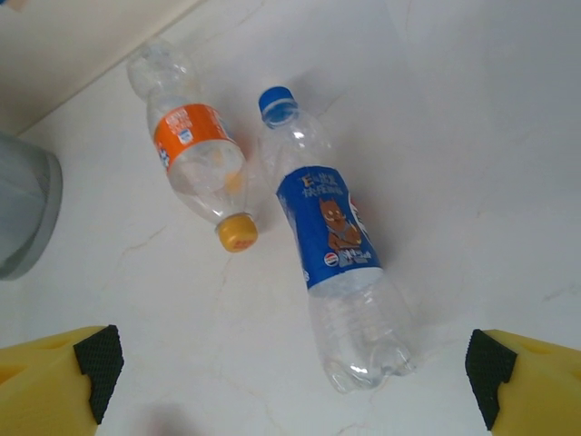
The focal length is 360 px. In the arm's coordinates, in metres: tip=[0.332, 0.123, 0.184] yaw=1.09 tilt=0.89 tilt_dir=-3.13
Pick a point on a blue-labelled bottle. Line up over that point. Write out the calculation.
Blue-labelled bottle: at (361, 350)
Where the gripper would land: (412, 333)
Offset right in the picture: about -0.022 m
Offset up in the picture: about -0.008 m
Picture right, in the arm's axes = (cos(yaw), sin(yaw)) = (cos(1.09), sin(1.09)) = (0.462, 0.887)
Picture up, in the arm's axes = (-sin(yaw), cos(yaw)) = (-0.887, 0.462)
Move = offset right * picture right + offset up * picture up = -0.022 * (0.462, 0.887) + (-0.008) * (-0.887, 0.462) = (-0.003, -0.023) m
New position = tip + move = (0.332, 0.123) + (-0.003, -0.023) = (0.329, 0.100) m
Length of the move = sqrt((-0.003)^2 + (-0.023)^2) = 0.023 m
Lined up to begin with (within 0.02 m)? 0.023 >= 0.02, so no
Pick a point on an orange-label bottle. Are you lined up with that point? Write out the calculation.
Orange-label bottle: at (191, 124)
Where the gripper would land: (412, 333)
Offset right in the picture: about -0.160 m
Offset up in the picture: about 0.167 m
Picture right, in the arm's axes = (cos(yaw), sin(yaw)) = (cos(1.09), sin(1.09)) = (0.462, 0.887)
Picture up, in the arm's axes = (-sin(yaw), cos(yaw)) = (-0.887, 0.462)
Move = offset right * picture right + offset up * picture up = -0.160 * (0.462, 0.887) + 0.167 * (-0.887, 0.462) = (-0.222, -0.065) m
New position = tip + move = (0.332, 0.123) + (-0.222, -0.065) = (0.110, 0.058) m
Length of the move = sqrt((-0.222)^2 + (-0.065)^2) = 0.231 m
Lined up (within 0.02 m)? 0.231 >= 0.02, so no
